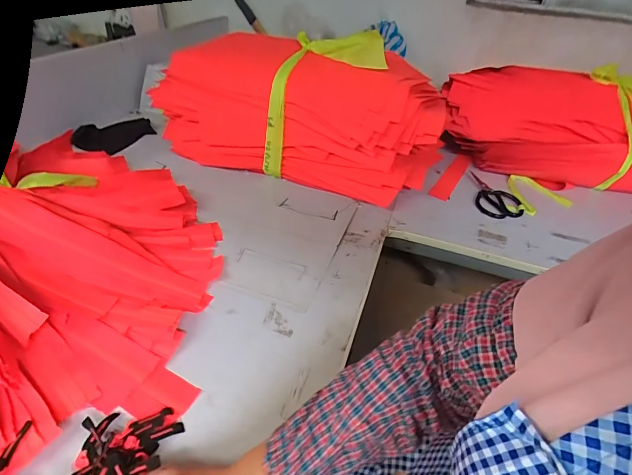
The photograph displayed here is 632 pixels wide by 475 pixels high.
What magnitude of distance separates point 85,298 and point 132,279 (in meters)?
0.06

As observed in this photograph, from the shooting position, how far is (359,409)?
31.7 cm

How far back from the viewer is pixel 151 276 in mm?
557

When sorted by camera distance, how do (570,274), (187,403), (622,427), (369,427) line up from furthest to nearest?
(187,403), (369,427), (570,274), (622,427)

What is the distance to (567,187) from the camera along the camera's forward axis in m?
0.89

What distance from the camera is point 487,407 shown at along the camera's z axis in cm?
22.9

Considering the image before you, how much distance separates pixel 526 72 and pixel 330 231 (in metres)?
0.69

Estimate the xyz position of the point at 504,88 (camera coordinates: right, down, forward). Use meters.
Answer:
(0.496, -0.389, 0.938)

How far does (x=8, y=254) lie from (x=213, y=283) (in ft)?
0.92

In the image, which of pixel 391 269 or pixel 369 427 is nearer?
pixel 369 427

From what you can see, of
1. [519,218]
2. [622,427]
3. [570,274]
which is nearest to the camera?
[622,427]

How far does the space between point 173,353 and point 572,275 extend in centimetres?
46.2

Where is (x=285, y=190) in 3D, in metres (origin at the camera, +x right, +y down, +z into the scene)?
(-0.071, -0.111, 0.835)

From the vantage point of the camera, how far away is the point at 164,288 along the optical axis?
55.3 cm

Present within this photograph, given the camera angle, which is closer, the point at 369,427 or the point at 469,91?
the point at 369,427

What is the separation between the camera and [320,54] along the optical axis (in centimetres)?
80.8

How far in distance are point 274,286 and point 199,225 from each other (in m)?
0.21

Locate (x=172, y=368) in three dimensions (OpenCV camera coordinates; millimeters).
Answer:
(-191, 174, 477)

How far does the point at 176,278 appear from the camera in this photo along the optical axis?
0.58 m

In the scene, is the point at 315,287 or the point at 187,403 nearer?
the point at 187,403

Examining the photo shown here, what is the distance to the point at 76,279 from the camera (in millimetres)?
523

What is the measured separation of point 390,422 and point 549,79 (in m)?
1.01

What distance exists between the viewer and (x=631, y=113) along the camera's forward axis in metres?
0.83
